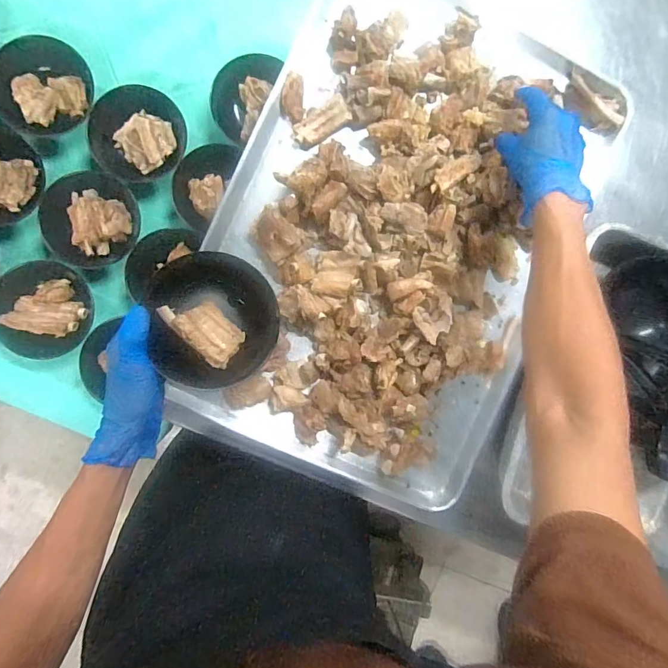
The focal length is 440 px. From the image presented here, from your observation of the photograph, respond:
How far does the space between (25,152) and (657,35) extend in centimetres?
94.1

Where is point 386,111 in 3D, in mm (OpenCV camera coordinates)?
(70, -295, 567)

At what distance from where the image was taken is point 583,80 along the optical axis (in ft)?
1.923

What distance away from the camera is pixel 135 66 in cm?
66.4

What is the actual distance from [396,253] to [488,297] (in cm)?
15.4

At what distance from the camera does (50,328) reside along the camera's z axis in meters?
0.634

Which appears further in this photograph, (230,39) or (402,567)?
(402,567)

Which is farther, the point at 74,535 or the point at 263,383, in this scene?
the point at 263,383

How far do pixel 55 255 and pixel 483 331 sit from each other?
25.43 inches

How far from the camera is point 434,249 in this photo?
1.905ft

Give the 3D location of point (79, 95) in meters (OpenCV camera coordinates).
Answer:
(-0.385, -0.361, 0.641)

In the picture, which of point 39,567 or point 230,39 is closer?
point 39,567

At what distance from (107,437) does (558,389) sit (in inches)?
16.24

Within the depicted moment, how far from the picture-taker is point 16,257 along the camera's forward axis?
0.648 metres

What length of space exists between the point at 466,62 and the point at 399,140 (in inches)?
5.74

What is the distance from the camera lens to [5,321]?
62.5 centimetres

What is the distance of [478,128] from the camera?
22.64 inches

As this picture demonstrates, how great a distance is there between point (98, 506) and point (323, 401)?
288 millimetres

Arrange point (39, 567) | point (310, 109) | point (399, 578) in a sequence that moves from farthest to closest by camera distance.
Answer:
1. point (399, 578)
2. point (310, 109)
3. point (39, 567)

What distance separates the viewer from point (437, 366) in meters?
0.596

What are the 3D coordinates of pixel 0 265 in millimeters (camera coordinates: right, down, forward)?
(-491, -101, 637)

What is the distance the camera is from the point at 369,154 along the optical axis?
1.967 feet

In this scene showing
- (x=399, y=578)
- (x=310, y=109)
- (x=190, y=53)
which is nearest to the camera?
(x=310, y=109)
